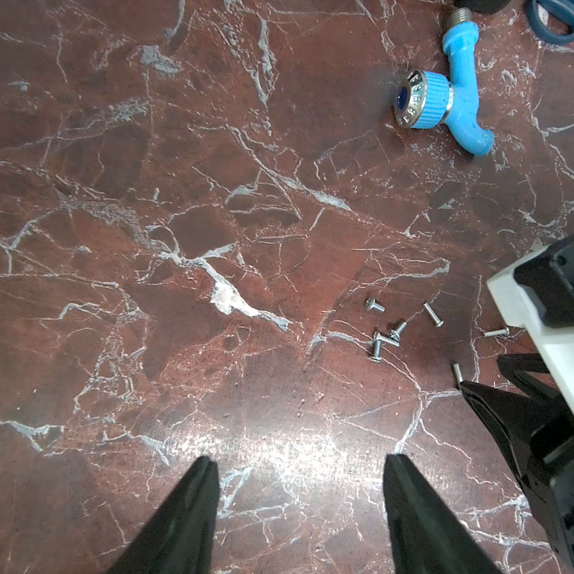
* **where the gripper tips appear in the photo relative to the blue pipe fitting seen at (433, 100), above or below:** below
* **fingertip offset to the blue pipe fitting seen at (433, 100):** right 4.0 in / up 3.8 in / forward 8.4 in
